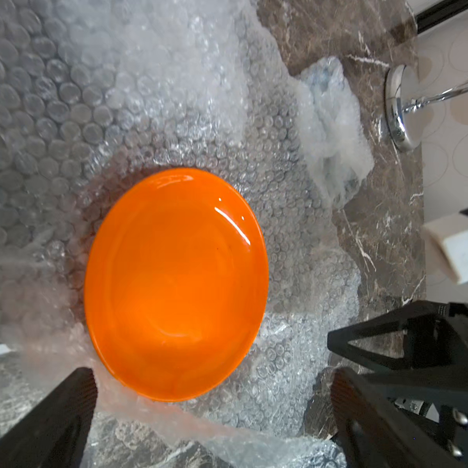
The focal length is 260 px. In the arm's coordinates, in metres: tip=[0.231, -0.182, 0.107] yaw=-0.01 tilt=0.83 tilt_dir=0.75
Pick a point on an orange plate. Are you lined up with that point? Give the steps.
Orange plate: pixel (176, 280)
Where the gripper would land, going straight down: (122, 327)
Gap right in the image ≈ 0.042 m
Gap up in the image ≈ 0.024 m
Image right, in the arm's axes = (cos(yaw), sin(yaw)) = (cos(-0.01), sin(-0.01)) = (1.000, -0.010)
Image up, in the arm's axes = (-sin(yaw), cos(yaw)) = (0.010, 1.000)
Move = gap right × image right + gap up × image up = 0.042 × (1.000, -0.010) + 0.024 × (0.010, 1.000) = (0.042, 0.024) m
New position = tip + move = (0.231, -0.182) + (0.042, 0.024) = (0.273, -0.158) m
Length of the move = √(0.042² + 0.024²) = 0.048 m
Lined up (within 0.02 m)? 0.048 ≥ 0.02, so no
